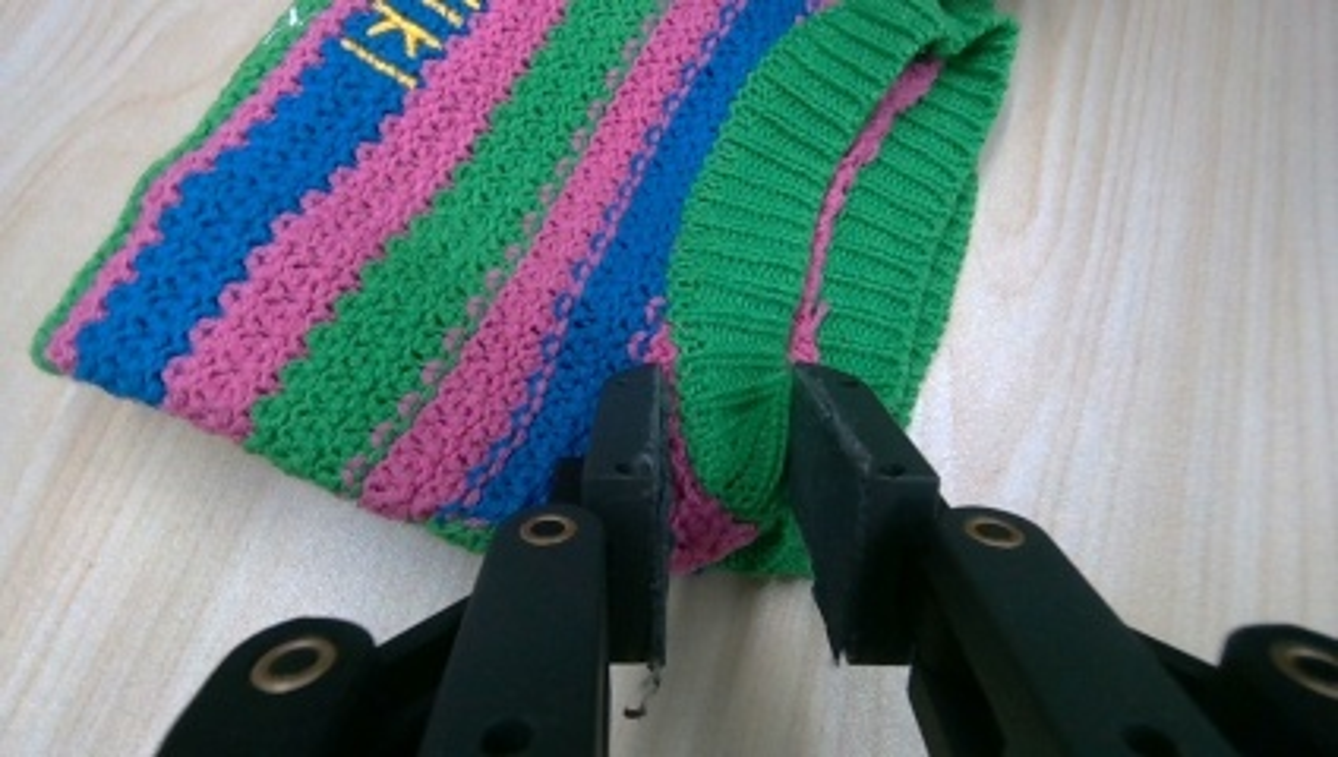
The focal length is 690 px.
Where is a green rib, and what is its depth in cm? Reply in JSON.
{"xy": [266, 55], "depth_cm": 10.1}
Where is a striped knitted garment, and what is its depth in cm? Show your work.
Position in the image: (493, 200)
Endpoints: (74, 287), (951, 287)
Apparent span = 951 - 74 = 877 px
Actual span ≈ 13.4 cm
Depth = focal length × actual span / apparent span = 690 × 13.4 / 877 = 10.5 cm
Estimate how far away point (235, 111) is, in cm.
9.7
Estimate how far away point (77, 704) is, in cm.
10.7
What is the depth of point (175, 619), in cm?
11.1
